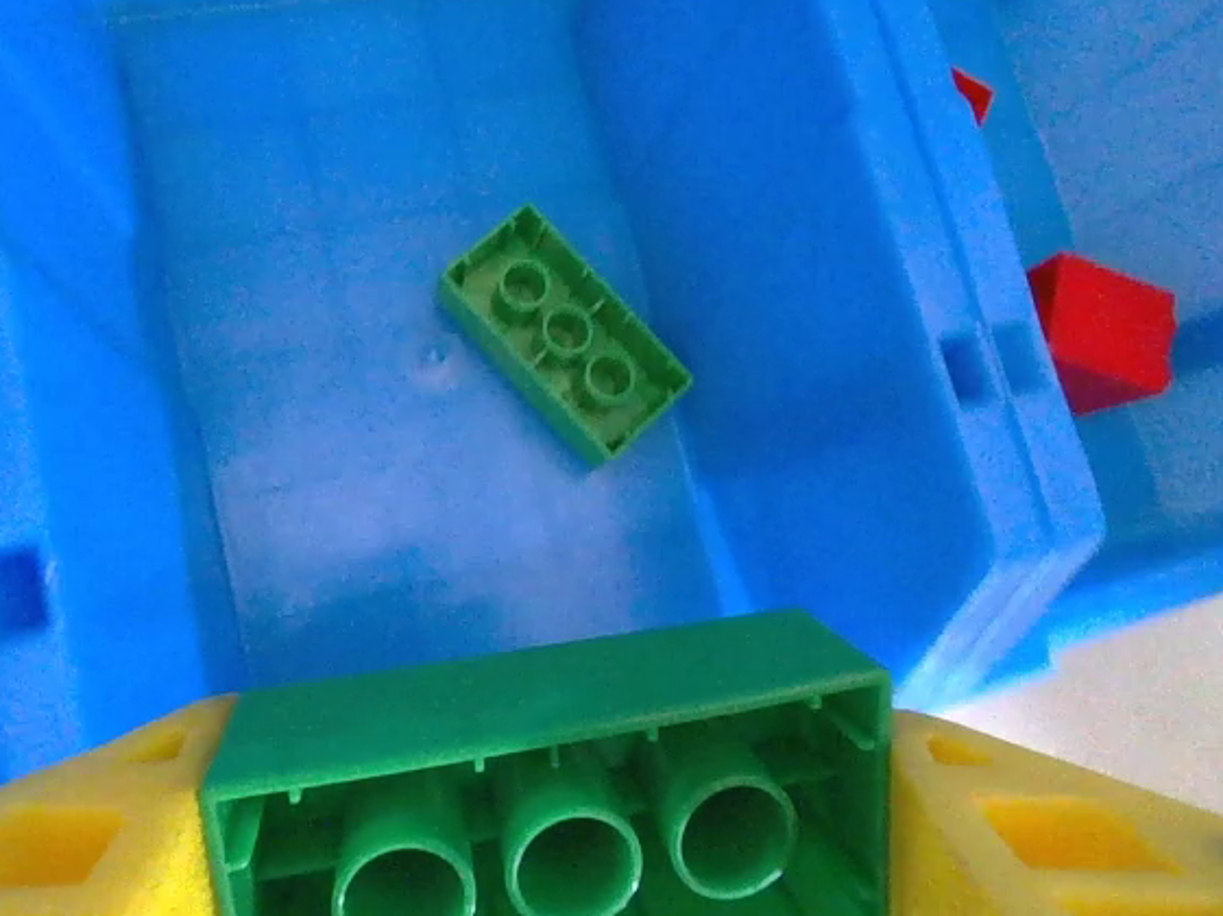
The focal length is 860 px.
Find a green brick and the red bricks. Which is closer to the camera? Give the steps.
Green brick: at (548, 792), depth ~ 7.8 cm
Red bricks: at (1102, 330), depth ~ 24.0 cm
Comparison: 7.8 < 24.0
Closer: green brick
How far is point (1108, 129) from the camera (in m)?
0.262
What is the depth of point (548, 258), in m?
0.227
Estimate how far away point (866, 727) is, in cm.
8.1
